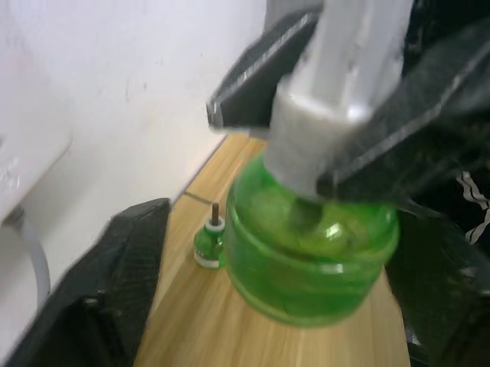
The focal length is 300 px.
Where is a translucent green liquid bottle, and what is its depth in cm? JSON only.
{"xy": [305, 260], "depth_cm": 7.1}
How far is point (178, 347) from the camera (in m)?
0.272
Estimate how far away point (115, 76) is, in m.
0.248
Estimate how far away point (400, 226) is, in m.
0.078
